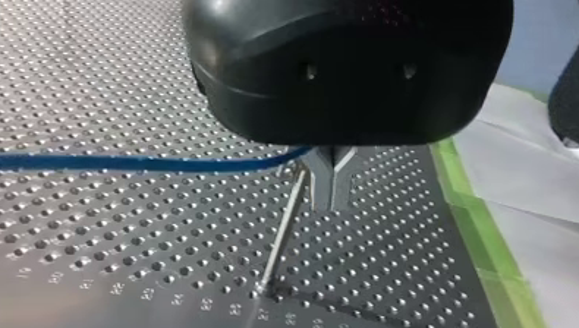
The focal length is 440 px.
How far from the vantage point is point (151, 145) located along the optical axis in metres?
0.43

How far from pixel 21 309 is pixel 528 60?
3.523 ft

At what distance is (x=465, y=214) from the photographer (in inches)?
18.73

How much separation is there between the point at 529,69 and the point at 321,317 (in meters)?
0.91

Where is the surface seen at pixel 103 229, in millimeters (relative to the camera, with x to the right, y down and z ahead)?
(-140, 49, 337)

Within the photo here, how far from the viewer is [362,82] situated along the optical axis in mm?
82

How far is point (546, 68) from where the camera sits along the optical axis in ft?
3.29

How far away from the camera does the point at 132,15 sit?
671 mm

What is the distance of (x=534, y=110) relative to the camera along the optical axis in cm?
84.9

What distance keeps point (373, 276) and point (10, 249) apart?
26.9 cm

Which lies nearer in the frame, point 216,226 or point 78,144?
point 216,226

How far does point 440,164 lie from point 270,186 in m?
0.24

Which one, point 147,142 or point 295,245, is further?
point 147,142

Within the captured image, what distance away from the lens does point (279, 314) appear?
31.5 cm

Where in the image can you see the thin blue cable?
(128, 163)

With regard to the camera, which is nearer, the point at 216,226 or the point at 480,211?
the point at 216,226

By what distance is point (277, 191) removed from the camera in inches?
16.79

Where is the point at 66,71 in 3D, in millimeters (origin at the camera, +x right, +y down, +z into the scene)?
(-246, -103, 503)
